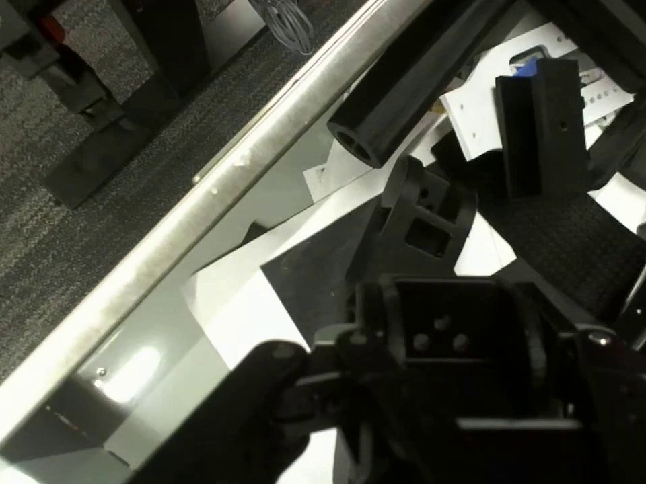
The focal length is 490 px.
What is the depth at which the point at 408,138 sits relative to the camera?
0.999 feet

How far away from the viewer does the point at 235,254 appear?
0.29 m

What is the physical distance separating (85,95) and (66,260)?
739 mm

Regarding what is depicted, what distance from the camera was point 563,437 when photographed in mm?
90

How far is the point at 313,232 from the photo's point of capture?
296 millimetres

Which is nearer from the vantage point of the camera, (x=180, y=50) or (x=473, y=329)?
(x=473, y=329)

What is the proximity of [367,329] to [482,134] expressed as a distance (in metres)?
0.20

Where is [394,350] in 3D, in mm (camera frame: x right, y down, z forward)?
(20, 31, 138)

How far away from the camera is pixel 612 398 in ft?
0.30

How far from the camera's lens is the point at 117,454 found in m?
0.29

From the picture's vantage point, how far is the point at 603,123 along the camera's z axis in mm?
324

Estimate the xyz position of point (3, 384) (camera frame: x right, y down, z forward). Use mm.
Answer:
(-129, 58, 210)

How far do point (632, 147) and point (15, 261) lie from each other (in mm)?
987

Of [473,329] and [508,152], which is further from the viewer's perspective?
[508,152]

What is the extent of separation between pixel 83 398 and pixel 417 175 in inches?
8.78

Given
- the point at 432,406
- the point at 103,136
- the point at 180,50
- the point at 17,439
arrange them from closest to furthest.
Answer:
the point at 432,406 → the point at 17,439 → the point at 180,50 → the point at 103,136

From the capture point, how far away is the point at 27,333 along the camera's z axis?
3.113 ft
